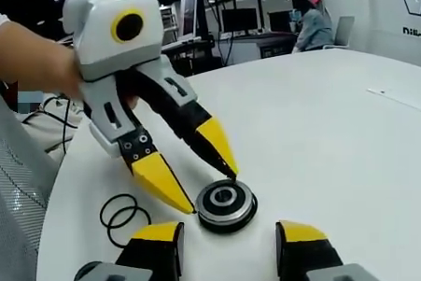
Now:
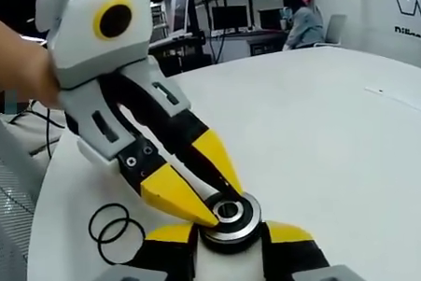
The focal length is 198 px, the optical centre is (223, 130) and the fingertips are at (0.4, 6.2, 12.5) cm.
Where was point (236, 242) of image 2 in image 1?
[229, 224]
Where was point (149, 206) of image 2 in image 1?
[150, 194]
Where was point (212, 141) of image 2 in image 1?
[214, 128]
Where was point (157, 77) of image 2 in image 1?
[168, 74]
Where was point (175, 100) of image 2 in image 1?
[183, 92]
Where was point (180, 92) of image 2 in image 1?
[188, 86]
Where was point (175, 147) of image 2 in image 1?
[183, 132]
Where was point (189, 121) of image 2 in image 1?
[194, 110]
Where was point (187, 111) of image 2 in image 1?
[193, 102]
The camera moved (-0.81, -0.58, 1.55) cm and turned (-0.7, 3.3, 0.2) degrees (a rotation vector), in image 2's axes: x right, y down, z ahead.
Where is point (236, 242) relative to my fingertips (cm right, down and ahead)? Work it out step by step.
Match in image 1: (229, 224)
Lens distortion: too large to triangulate
Estimated depth ≈ 10.4 cm
Right of the camera ≈ 0.7 cm
Down from the camera ≈ 6.7 cm
Offset = (right, down, depth) − fingertips = (0.7, 6.7, 10.4) − (0.4, 6.2, 12.5) = (0.3, 0.5, -2.1) cm
Is that point where the fingertips would close? yes
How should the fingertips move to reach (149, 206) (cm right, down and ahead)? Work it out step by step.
Match in image 1: (150, 194)
Lens distortion: too large to triangulate
Estimated depth ≈ 15.1 cm
Right of the camera ≈ -6.3 cm
Down from the camera ≈ 6.5 cm
Offset = (right, down, depth) − fingertips = (-6.3, 6.5, 15.1) − (0.4, 6.2, 12.5) = (-6.7, 0.3, 2.6) cm
Is that point where the fingertips would close? no
